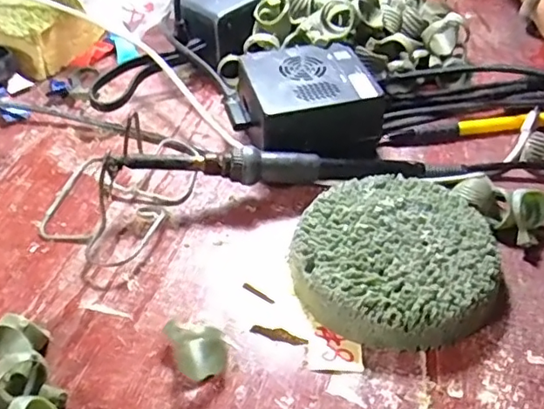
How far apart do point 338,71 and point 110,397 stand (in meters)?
0.231

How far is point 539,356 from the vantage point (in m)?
0.260

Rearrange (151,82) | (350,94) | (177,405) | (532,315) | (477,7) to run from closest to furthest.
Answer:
1. (177,405)
2. (532,315)
3. (350,94)
4. (151,82)
5. (477,7)

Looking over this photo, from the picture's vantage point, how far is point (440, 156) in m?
0.370

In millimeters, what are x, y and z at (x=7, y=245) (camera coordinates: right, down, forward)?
(-149, 23, 322)

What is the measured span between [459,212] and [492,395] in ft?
0.319

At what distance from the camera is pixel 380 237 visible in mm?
285

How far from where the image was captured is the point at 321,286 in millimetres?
270

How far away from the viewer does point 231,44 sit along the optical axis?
1.391ft

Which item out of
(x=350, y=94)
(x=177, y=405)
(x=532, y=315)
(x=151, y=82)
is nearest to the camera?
(x=177, y=405)

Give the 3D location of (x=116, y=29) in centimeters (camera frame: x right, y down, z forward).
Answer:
(-12.0, -13.5, 44.3)

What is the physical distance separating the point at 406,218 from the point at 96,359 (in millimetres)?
169

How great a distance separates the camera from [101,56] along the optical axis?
47.1 cm

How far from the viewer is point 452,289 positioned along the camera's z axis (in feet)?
0.863

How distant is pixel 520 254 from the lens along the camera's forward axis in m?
0.306

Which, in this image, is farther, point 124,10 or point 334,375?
point 124,10

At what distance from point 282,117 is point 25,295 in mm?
170

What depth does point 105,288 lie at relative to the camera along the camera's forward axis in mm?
299

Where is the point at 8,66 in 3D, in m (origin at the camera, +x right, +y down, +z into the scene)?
(-0.194, -0.102, 0.425)

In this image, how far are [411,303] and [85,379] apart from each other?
15.4 centimetres

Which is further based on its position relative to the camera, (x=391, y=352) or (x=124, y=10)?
(x=124, y=10)

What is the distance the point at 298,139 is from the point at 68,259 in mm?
148

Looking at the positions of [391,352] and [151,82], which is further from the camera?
[151,82]
